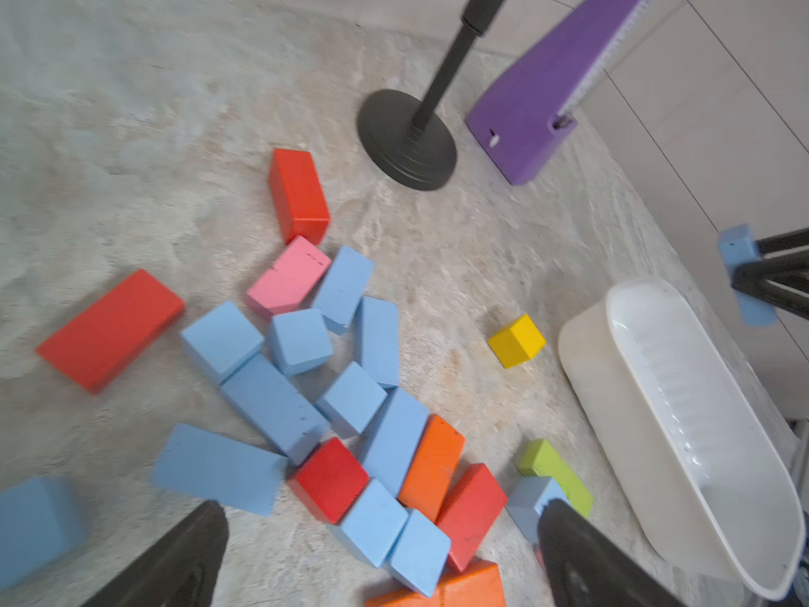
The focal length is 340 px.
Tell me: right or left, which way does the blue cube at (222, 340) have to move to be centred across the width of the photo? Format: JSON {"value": "right"}
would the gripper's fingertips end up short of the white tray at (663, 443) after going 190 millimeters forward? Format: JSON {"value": false}
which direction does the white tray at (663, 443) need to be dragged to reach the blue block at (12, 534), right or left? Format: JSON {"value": "left"}
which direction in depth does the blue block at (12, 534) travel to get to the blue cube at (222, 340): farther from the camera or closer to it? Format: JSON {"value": "farther"}
